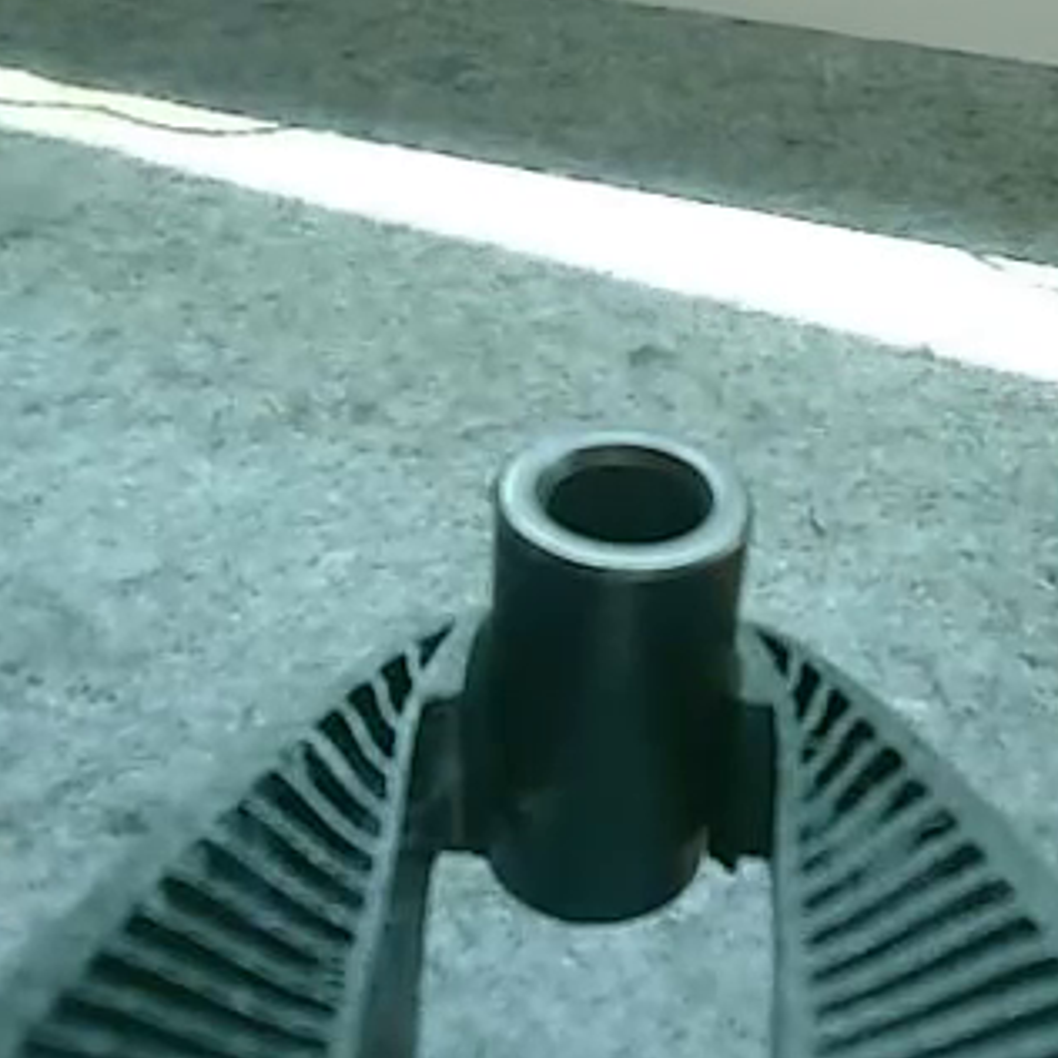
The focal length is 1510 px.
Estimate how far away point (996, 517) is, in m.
0.305
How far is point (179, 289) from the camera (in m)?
0.363
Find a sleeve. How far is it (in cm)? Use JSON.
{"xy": [617, 574], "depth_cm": 10.8}
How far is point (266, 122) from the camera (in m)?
0.427
